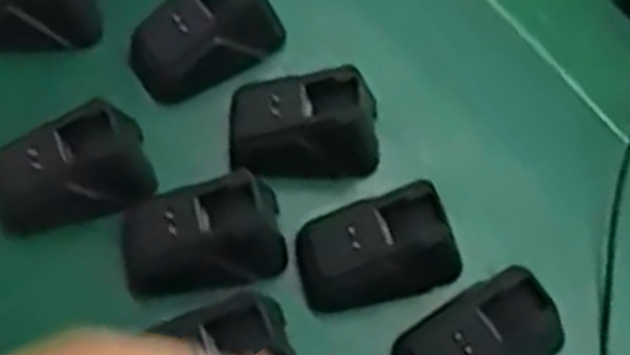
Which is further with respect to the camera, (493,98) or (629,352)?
(493,98)

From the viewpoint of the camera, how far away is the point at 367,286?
44.7 cm

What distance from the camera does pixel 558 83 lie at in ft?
1.676

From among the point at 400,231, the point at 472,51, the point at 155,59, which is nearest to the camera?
the point at 400,231

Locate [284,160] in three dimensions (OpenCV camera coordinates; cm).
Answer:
(-1.4, -0.8, 47.0)

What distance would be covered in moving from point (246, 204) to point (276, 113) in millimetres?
50

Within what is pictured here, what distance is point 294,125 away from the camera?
45.9 centimetres

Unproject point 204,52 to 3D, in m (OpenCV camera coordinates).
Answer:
(-0.052, -0.058, 0.477)

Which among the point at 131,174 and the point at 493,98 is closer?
the point at 131,174

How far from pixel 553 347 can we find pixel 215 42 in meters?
0.205

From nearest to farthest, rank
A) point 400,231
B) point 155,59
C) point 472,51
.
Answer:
point 400,231, point 155,59, point 472,51

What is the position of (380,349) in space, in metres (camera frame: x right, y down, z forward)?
(0.029, 0.075, 0.449)

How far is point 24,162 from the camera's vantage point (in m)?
0.447

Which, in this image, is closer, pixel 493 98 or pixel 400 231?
pixel 400 231

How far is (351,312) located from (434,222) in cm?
5.9

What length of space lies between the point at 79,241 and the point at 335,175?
0.121 meters

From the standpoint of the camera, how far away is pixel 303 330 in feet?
1.470

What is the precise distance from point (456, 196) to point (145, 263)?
0.161 metres

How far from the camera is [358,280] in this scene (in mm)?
440

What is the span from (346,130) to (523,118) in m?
0.103

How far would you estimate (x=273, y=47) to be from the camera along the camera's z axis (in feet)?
1.637

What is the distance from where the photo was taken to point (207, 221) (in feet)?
1.428

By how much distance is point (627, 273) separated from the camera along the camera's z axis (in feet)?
1.501
